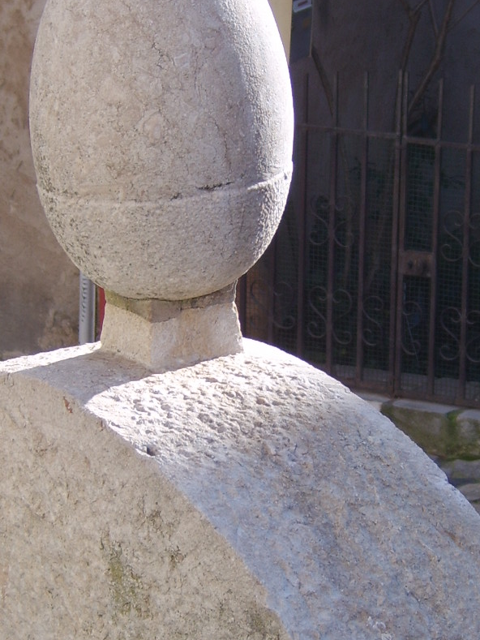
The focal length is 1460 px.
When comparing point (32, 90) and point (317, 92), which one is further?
point (317, 92)

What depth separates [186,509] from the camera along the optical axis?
2.27 metres

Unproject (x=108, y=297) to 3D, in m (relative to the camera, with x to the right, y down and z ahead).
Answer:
(-0.24, -0.04, 2.69)

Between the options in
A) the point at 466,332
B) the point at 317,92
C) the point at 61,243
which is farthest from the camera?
the point at 317,92

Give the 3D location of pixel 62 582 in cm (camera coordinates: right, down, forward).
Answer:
(-30, 45, 250)

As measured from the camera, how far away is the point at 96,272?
8.44 ft

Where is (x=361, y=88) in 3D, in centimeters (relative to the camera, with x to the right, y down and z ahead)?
(66, -126, 797)

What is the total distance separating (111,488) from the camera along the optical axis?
93.5 inches

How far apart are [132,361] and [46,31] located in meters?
0.61

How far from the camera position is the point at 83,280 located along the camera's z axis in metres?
6.17

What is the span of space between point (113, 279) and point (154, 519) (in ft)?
1.53

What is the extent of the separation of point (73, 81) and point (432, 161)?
19.5 ft

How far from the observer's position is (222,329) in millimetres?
2702

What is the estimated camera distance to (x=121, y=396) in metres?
2.48

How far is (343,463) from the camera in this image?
2.48 metres

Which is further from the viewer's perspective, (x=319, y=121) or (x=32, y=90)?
(x=319, y=121)

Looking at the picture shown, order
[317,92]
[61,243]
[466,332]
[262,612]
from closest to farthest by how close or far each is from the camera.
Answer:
[262,612], [61,243], [466,332], [317,92]

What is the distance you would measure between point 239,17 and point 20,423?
789 millimetres

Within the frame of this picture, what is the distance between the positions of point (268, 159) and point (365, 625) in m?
0.80

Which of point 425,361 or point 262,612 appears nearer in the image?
point 262,612

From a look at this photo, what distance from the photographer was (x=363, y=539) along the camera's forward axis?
7.83 ft

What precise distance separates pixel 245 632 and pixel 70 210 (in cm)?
78

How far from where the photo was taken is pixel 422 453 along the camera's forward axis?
2.62m
